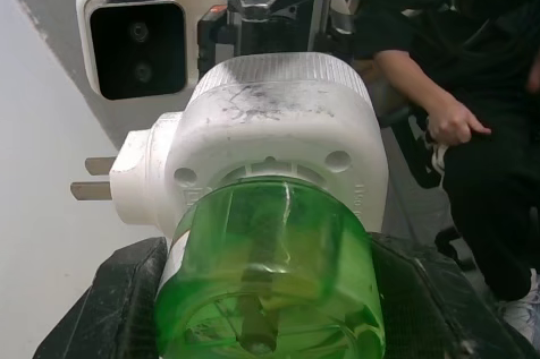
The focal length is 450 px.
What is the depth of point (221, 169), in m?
0.095
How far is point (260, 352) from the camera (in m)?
0.079
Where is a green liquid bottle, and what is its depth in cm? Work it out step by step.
Location: (270, 321)
Opposite edges: (159, 291), (377, 291)
Size in pixels = 377 - 159 = 218 px
Physical size ~ 3.7 cm
Depth = focal length * physical size / size in pixels = 450 * 3.7 / 218 = 7.6 cm
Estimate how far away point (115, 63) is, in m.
0.195
